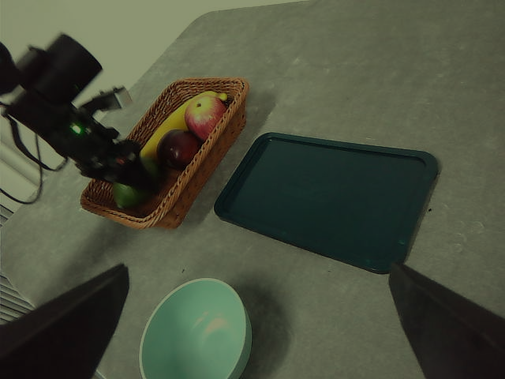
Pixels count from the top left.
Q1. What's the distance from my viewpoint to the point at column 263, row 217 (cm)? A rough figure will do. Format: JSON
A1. {"estimate_cm": 47}

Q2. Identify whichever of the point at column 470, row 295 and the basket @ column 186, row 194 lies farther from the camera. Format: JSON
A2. {"estimate": "basket @ column 186, row 194"}

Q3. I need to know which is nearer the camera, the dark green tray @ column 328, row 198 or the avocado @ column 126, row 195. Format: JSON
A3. {"estimate": "dark green tray"}

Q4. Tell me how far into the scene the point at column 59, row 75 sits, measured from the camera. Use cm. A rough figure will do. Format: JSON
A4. {"estimate_cm": 40}

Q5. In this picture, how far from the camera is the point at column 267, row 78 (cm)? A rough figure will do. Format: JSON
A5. {"estimate_cm": 67}

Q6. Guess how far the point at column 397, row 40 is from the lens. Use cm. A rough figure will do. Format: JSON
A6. {"estimate_cm": 58}

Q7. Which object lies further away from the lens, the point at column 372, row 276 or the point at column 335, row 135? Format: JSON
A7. {"estimate": "point at column 335, row 135"}

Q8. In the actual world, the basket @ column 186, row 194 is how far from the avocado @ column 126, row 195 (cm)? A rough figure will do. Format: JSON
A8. {"estimate_cm": 9}

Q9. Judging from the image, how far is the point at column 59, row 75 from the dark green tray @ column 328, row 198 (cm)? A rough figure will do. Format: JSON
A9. {"estimate_cm": 34}

